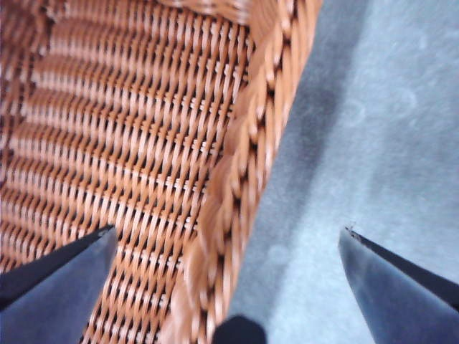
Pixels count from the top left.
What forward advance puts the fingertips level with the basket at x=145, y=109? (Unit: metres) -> 0.068 m
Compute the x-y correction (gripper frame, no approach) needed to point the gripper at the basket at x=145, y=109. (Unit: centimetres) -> 5.0 cm to the left / 3.9 cm up
